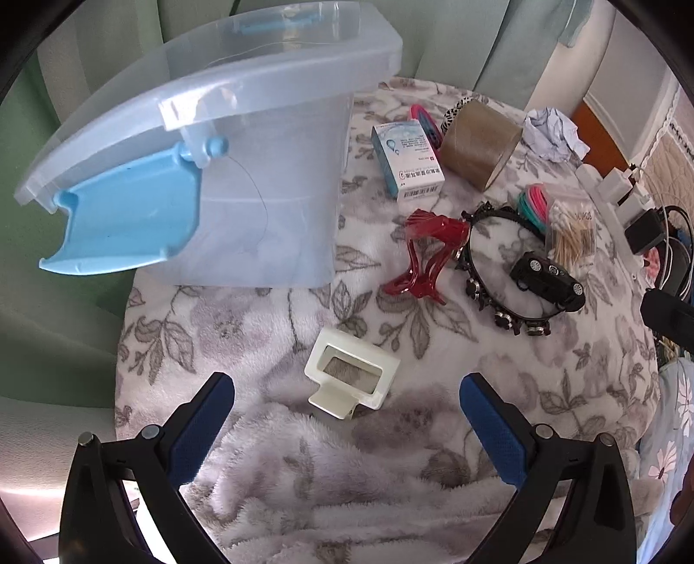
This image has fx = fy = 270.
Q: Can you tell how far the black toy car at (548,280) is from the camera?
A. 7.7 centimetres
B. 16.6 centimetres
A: B
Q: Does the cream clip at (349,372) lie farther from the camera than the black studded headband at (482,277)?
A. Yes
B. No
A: B
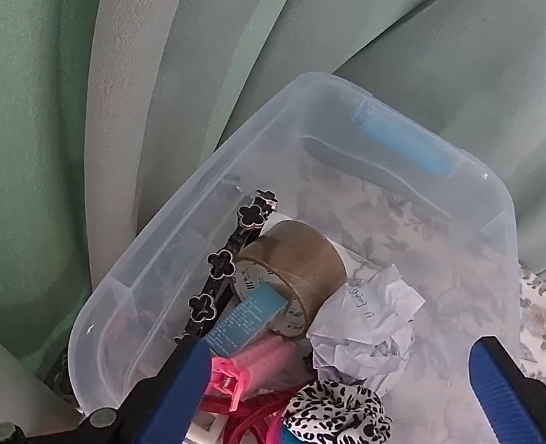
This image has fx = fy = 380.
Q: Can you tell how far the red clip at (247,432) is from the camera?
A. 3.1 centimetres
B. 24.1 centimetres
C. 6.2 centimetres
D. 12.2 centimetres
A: B
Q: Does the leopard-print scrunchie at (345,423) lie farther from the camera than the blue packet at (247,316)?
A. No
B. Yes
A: A
